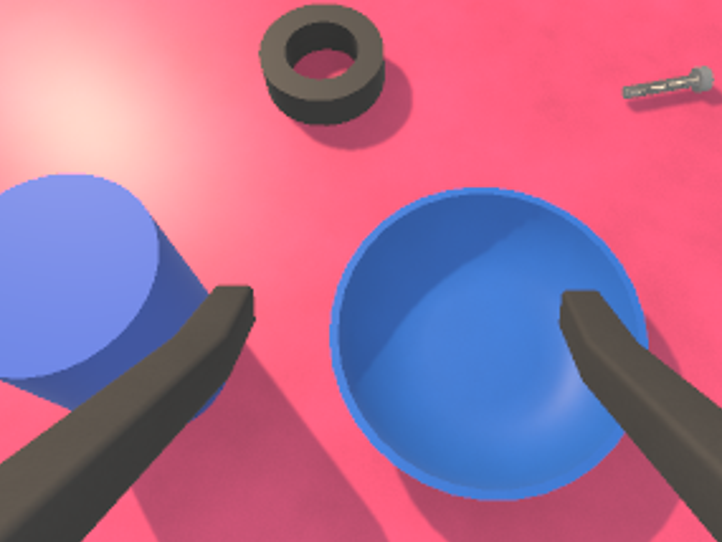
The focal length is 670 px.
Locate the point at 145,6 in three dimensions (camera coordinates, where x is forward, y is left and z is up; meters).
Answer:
(0.324, 0.104, 0.130)

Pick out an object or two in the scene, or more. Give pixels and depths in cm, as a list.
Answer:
- bowl (477, 343): 25.1 cm
- cylinder (62, 287): 17.6 cm
- bolt (672, 84): 28.4 cm

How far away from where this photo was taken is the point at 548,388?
0.244m

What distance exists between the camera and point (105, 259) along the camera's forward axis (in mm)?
179

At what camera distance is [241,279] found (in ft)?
0.886

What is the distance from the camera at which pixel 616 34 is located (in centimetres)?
30.5

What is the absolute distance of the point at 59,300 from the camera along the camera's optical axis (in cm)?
17.5

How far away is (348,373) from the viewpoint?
231 millimetres

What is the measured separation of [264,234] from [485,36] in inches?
5.56

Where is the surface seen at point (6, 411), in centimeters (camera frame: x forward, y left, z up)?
(25.7, 12.3, -4.7)

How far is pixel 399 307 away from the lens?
256 mm

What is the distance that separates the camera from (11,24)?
1.063 ft
